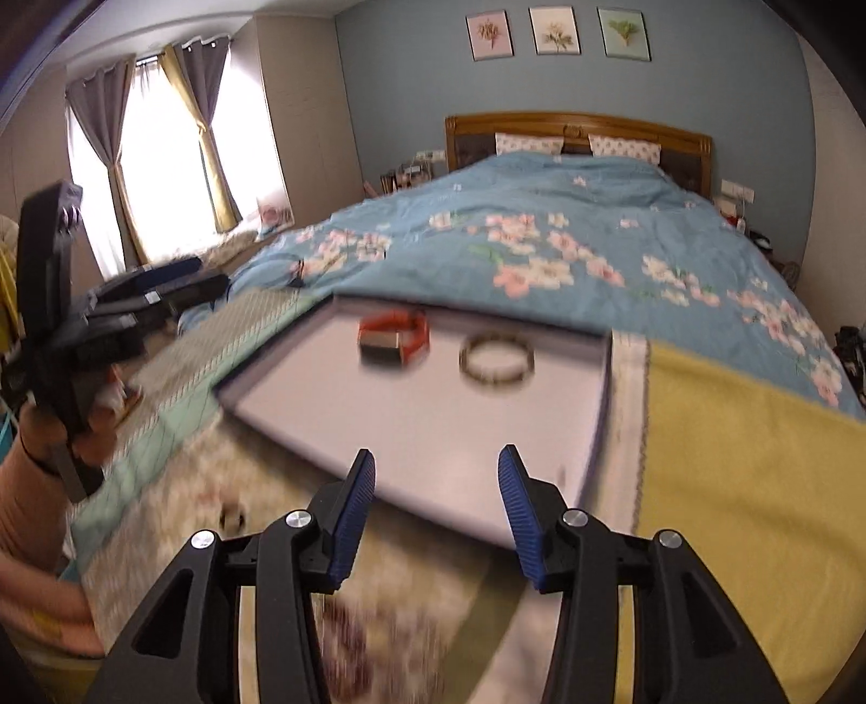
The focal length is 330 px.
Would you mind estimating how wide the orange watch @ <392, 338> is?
Close to 0.062 metres.

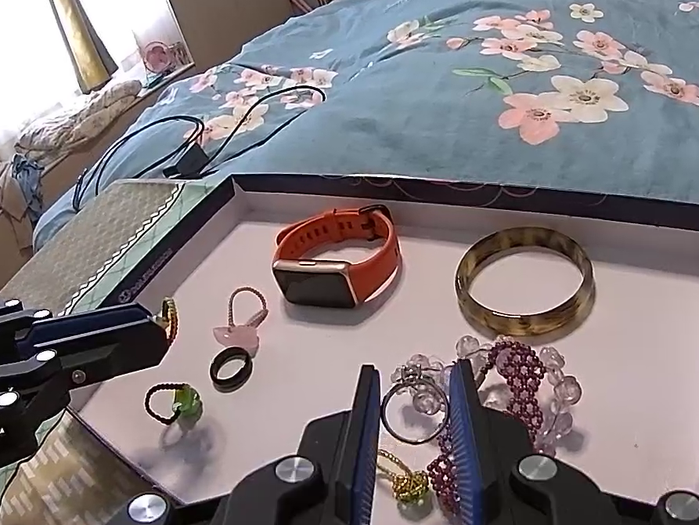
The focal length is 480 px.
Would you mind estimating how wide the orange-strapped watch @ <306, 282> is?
Close to 0.062 metres.

